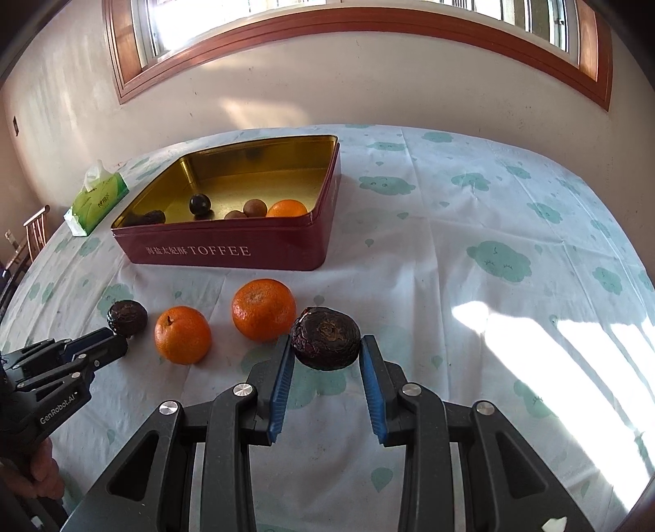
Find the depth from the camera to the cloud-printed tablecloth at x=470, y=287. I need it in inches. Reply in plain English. The cloud-printed tablecloth at x=470, y=287 appears at a camera distance of 6.8 inches.
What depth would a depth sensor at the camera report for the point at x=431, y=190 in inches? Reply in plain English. Seen from the camera, the point at x=431, y=190 lies at a depth of 10.2 inches.
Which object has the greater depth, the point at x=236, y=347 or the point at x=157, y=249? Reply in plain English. Seen from the camera, of the point at x=236, y=347 and the point at x=157, y=249 the further one is the point at x=157, y=249.
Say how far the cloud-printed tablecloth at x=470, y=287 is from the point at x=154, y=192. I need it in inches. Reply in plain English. The vector from the cloud-printed tablecloth at x=470, y=287 to the point at x=154, y=192 has a length of 14.5 inches.
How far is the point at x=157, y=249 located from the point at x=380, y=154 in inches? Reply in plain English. A string stretched from the point at x=157, y=249 to the point at x=380, y=154 would measure 12.4 inches.
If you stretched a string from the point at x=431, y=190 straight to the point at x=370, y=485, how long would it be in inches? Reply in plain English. The segment joining the point at x=431, y=190 and the point at x=370, y=485 has a length of 11.1 inches.
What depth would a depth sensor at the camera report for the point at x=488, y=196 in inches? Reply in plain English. The depth of the point at x=488, y=196 is 9.9 inches.
